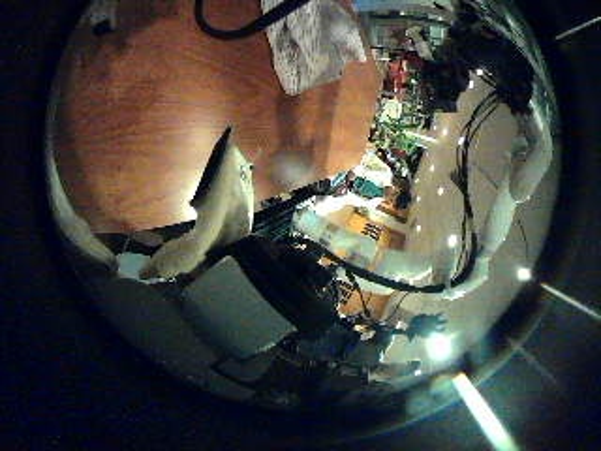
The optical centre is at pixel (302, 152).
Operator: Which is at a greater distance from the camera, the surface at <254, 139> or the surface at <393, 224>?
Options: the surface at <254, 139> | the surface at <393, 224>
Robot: the surface at <393, 224>
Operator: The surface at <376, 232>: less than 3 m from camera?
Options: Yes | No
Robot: No
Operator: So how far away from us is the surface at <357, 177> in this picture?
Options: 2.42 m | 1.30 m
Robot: 1.30 m
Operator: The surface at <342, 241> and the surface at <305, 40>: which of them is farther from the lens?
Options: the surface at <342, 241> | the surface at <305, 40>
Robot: the surface at <342, 241>
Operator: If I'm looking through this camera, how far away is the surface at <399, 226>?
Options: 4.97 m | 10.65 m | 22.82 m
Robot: 4.97 m
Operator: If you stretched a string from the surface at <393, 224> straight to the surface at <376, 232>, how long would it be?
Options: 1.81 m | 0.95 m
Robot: 0.95 m
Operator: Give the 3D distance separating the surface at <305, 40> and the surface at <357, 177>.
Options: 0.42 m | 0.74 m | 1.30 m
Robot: 1.30 m
